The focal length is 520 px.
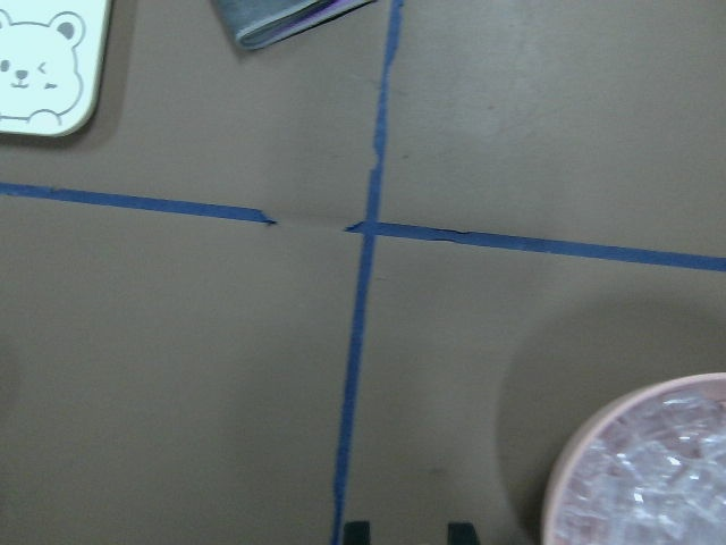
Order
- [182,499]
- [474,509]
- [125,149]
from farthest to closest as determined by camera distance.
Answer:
[125,149] → [182,499] → [474,509]

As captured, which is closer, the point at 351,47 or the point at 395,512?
the point at 395,512

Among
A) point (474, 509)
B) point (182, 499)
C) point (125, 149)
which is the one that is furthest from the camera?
point (125, 149)

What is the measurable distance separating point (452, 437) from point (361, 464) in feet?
0.218

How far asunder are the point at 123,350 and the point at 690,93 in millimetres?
451

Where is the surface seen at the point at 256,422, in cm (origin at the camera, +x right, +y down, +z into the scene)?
(-7.8, 11.0, 38.0)

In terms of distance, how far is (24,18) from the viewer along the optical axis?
0.429 metres

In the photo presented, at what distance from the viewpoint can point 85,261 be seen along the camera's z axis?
15.98 inches

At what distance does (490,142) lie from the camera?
379 mm

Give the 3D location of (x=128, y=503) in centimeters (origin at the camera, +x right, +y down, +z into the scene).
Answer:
(-17.4, 17.2, 38.6)

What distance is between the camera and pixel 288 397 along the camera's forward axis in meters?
0.379

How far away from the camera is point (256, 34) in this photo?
396mm

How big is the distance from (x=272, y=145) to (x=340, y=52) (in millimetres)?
87

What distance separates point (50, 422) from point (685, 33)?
0.547 m

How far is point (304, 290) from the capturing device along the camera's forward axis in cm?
38.5

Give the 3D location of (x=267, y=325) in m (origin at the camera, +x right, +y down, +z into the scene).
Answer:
(-0.072, 0.040, 0.386)

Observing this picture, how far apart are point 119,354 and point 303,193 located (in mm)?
185

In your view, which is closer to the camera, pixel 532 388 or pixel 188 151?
pixel 532 388

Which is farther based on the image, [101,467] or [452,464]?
[101,467]

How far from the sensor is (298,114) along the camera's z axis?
1.301ft

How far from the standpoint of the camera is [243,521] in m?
0.375

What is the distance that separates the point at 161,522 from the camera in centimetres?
38.2

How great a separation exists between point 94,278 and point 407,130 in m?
0.264
